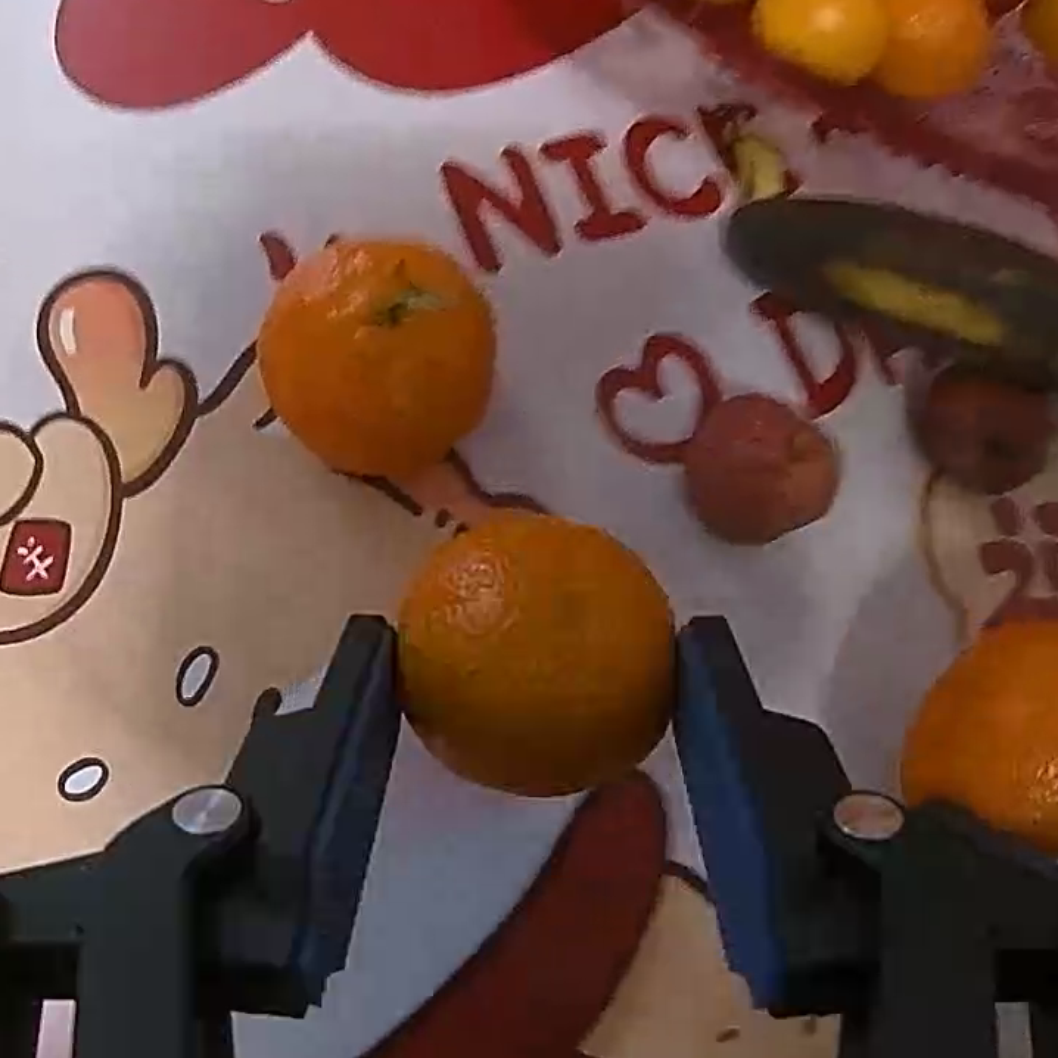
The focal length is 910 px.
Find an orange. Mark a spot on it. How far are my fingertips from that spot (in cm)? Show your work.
Where the fingertips would meet: at (520, 652), depth ≈ 13.1 cm
Orange: at (531, 629), depth ≈ 11.0 cm
Forward = object depth − fingertip depth = 11.0 − 13.1 = -2.1 cm
Right of the fingertips ≈ 0.1 cm
Down from the fingertips ≈ -0.8 cm
Straight-line distance = √(forward² + right² + down²) = √((-2.1)² + 0.1² + (-0.8)²) = 2.2 cm
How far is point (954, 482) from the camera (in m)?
0.200
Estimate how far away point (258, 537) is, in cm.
17.2
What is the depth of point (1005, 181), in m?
0.148
